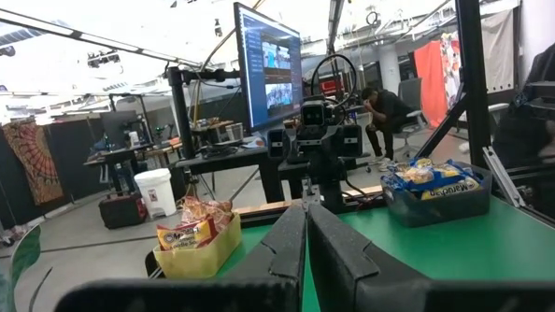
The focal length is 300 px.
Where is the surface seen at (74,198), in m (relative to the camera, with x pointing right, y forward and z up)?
(-3.387, 4.997, -0.709)

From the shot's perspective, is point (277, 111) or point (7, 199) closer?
point (277, 111)

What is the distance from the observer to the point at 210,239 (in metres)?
0.60

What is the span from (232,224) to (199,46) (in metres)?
4.56

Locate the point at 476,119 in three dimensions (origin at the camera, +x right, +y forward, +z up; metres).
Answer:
(0.456, 0.688, 0.084)

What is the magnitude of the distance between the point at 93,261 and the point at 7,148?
8.835ft

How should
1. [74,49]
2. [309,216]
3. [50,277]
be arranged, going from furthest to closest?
1. [74,49]
2. [50,277]
3. [309,216]

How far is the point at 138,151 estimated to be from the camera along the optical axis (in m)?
4.33

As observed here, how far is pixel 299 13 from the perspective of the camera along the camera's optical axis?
14.989ft

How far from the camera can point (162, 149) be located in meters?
4.50

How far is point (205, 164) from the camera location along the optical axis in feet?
4.13

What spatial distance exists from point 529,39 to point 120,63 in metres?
5.54

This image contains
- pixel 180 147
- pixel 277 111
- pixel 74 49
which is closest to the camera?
pixel 277 111

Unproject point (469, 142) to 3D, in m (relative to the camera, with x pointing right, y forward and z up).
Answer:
(0.452, 0.707, 0.032)

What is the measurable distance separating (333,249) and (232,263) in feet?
1.95

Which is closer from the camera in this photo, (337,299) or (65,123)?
(337,299)

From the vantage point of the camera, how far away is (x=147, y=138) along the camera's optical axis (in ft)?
14.64

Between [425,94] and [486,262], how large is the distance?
481.4cm

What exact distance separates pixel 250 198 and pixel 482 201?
124.50 inches

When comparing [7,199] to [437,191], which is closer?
[437,191]

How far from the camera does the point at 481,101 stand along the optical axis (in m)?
0.68

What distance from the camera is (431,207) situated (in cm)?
60.3

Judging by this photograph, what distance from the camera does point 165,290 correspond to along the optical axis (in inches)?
1.36
